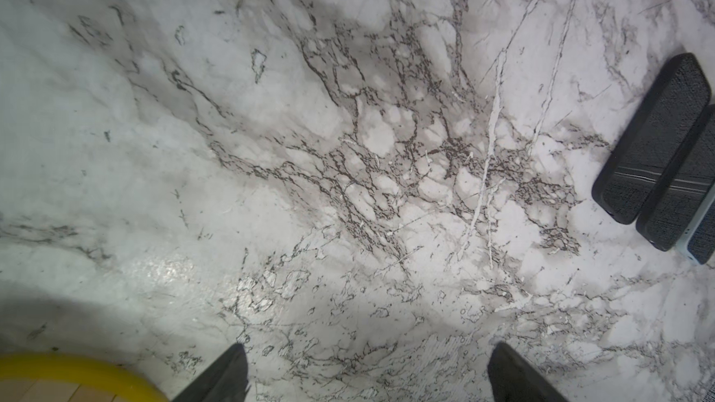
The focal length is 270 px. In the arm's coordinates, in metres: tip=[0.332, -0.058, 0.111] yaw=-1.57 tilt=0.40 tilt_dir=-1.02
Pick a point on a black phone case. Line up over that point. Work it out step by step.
Black phone case: at (676, 98)
Going straight down, the gripper lands at: (311, 241)
Gap right in the picture ≈ 0.356 m
Gap up in the picture ≈ 0.099 m
Picture right, in the arm's axes = (cos(yaw), sin(yaw)) = (cos(-1.57), sin(-1.57)) = (0.001, -1.000)
Picture up, in the arm's axes = (-sin(yaw), cos(yaw)) = (1.000, 0.001)
Move = gap right * picture right + gap up * picture up = 0.356 * (0.001, -1.000) + 0.099 * (1.000, 0.001) = (0.099, -0.356) m
Target = tip + move = (0.332, -0.058) + (0.099, -0.356) = (0.431, -0.414) m
Distance to move = sqrt(0.099^2 + (-0.356)^2) = 0.370 m
Already lined up (within 0.02 m)? 0.370 >= 0.02, so no
